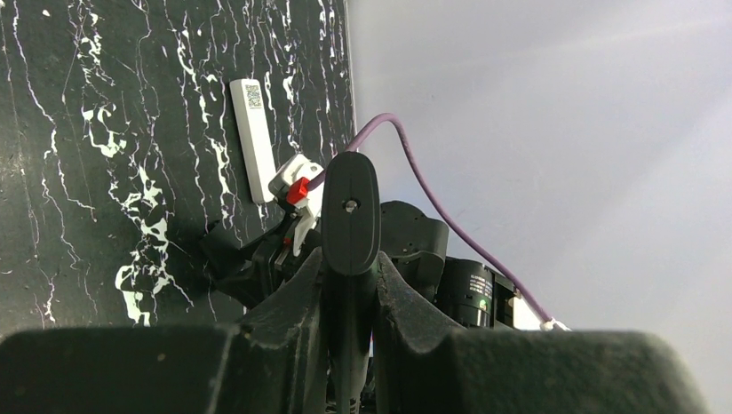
the surface at column 201, row 236 distance to camera (millimetres) = 400
the surface at column 309, row 64 vs the surface at column 112, row 173 depth delta (millimetres) = 323
camera depth of the surface at column 654, row 91 (millimetres) = 648
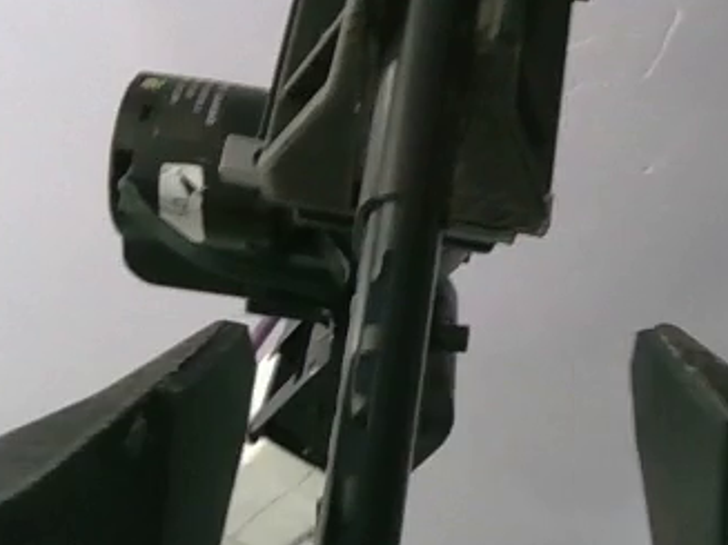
the surface at column 401, row 421 distance to camera (millimetres) = 135
the surface at column 130, row 221 vs the surface at column 192, row 357 depth delta (millimetres) = 194
camera depth of the surface at column 464, row 399 (millimetres) = 779
